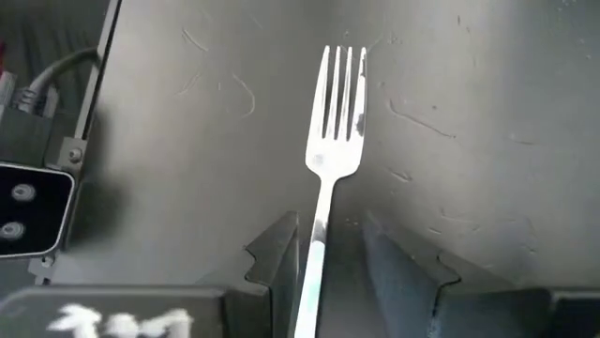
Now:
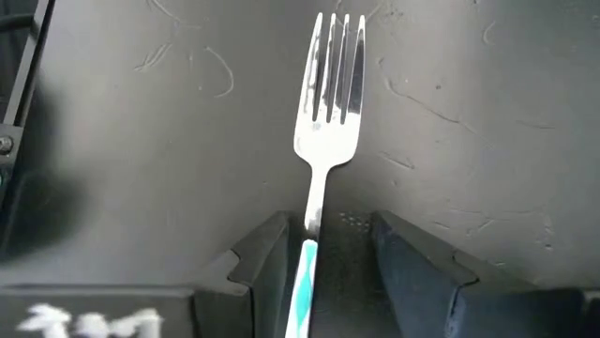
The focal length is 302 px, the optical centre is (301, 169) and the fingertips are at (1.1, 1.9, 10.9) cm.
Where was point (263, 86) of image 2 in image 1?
[281, 108]
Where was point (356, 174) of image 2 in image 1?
[360, 184]
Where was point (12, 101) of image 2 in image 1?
[81, 119]
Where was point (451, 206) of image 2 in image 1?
[444, 213]
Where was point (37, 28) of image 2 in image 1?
[100, 59]
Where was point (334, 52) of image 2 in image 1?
[339, 79]
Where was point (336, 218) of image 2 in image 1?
[342, 223]
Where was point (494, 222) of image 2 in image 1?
[483, 229]
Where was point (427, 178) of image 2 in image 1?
[422, 189]
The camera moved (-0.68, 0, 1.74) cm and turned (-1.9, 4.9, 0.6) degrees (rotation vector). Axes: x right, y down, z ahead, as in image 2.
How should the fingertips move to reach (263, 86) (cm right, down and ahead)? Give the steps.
In image 1: (281, 108)
Lens distortion: small
With the camera's turn undone = (281, 108) rotated by (1.9, -4.9, -0.6) degrees = (254, 97)
Parallax in y = 97 − 86 = 11 px
Pixels from centre = 97 − 169 = -72 px
Depth = (focal length × move down − pixels from centre × move ahead) ÷ parallax = (302 × 0 − (-72) × 1.74) ÷ 11 = (0 − (-125.28)) ÷ 11 = 125.28 ÷ 11 = 11.4 cm
Right of the camera = (x − centre x) × depth ÷ focal length = (263 − 301) × 11.4 ÷ 302 = -1.4 cm
Down from the camera = (y − centre y) × depth ÷ focal length = (86 − 169) × 11.4 ÷ 302 = -3.1 cm
From the fingertips = (right, down, depth) − fingertips = (-1.4, -3.1, 11.4) − (1.1, 1.9, 10.9) = (-2.5, -5.0, 0.5) cm
Between the fingers? no
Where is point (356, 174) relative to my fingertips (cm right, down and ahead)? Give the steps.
In image 1: (360, 184)
Lens distortion: small
With the camera's turn undone = (360, 184) rotated by (1.9, -4.9, -0.6) degrees = (334, 173)
Parallax in x = 334 − 356 = -22 px
Pixels from centre = 334 − 301 = 33 px
Depth = (focal length × move right − pixels from centre × move ahead) ÷ parallax = (302 × (-0.68) − 33 × 1.74) ÷ (-22) = (-205.36 − 57.42) ÷ (-22) = -262.78 ÷ (-22) = 11.9 cm
Right of the camera = (x − centre x) × depth ÷ focal length = (356 − 301) × 11.9 ÷ 302 = 2.2 cm
Down from the camera = (y − centre y) × depth ÷ focal length = (174 − 169) × 11.9 ÷ 302 = 0.2 cm
From the fingertips = (right, down, depth) − fingertips = (2.2, 0.2, 11.9) − (1.1, 1.9, 10.9) = (1.1, -1.7, 1.0) cm
Between the fingers? no
